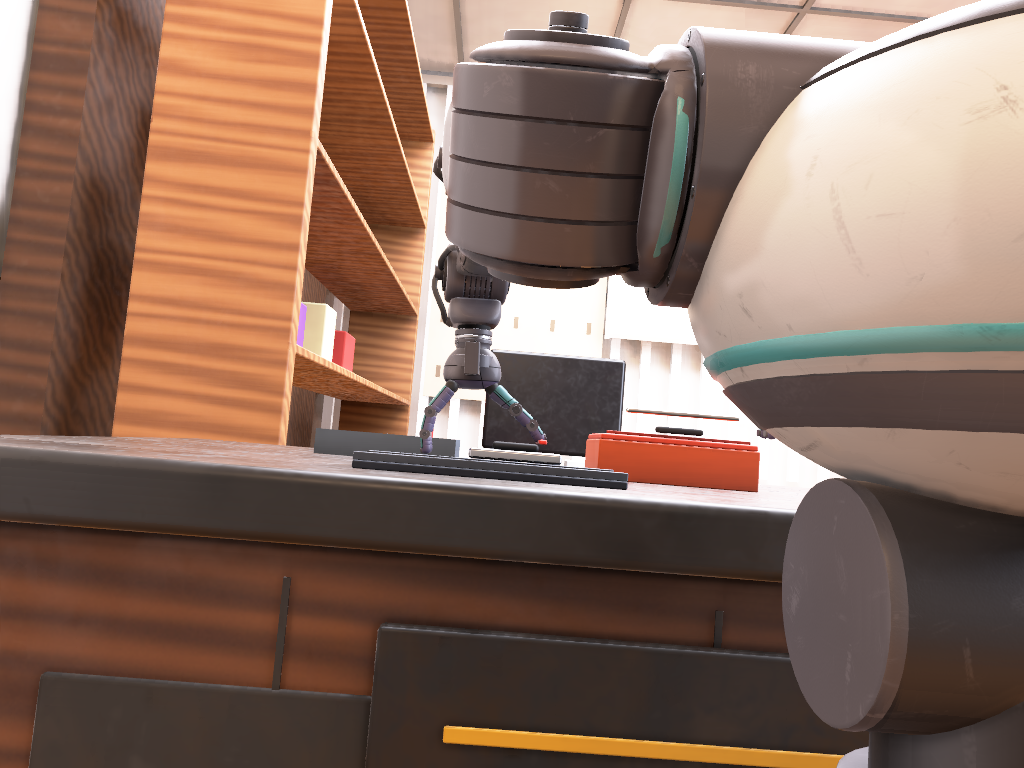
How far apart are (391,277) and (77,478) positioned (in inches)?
92.58

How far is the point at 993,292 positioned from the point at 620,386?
280.3cm

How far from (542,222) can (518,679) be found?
1.436 feet

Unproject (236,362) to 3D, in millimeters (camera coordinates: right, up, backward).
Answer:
(-562, 44, -1530)

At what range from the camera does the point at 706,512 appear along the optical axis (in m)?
0.605

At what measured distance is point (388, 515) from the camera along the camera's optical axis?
59.7 cm

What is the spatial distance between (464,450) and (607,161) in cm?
389.7

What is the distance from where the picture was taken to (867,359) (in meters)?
0.225

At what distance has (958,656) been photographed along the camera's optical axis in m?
0.238

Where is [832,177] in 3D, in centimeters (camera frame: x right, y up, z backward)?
(9.5, 6.1, -22.3)

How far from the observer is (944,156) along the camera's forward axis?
0.655 feet

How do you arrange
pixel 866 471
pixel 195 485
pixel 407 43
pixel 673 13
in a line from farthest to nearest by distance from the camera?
1. pixel 673 13
2. pixel 407 43
3. pixel 195 485
4. pixel 866 471

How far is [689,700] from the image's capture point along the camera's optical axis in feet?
1.979

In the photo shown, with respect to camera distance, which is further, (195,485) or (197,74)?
(197,74)

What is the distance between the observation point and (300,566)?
62.1 cm

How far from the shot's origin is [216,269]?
154.5 centimetres

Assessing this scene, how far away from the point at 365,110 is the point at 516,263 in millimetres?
2383

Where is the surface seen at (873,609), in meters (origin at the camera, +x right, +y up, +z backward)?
(0.120, -0.075, -0.248)

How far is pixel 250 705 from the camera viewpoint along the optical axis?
607 mm

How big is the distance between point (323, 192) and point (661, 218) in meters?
1.781

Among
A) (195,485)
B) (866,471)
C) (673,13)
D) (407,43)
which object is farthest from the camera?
(673,13)

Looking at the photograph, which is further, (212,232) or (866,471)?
(212,232)

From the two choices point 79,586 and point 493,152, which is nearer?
point 493,152
